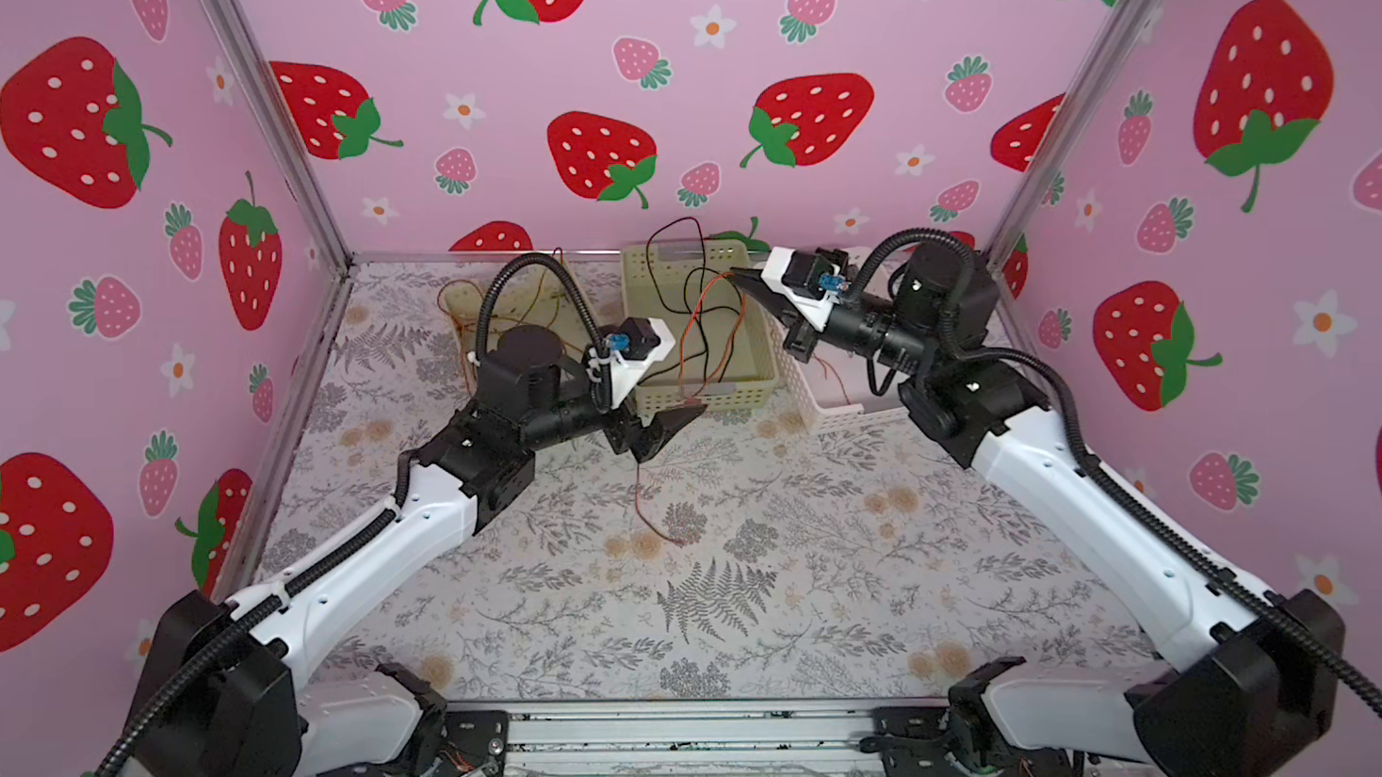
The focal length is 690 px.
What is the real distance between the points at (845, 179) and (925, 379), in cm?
68.0
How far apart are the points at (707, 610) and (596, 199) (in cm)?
67.6
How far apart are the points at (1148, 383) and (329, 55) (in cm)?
120.9
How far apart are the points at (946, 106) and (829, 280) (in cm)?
66.7
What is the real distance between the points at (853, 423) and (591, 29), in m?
0.667
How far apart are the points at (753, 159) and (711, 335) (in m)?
0.295
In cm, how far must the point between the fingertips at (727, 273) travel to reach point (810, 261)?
14.0
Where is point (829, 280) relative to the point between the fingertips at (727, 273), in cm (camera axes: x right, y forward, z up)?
6.3, -12.7, -1.4
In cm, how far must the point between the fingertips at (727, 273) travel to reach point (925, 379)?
20.7
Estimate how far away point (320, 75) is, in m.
1.000
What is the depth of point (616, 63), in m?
0.998
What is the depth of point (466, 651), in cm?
82.2
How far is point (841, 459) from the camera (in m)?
0.985
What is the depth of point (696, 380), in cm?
108.4
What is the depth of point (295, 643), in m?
0.426
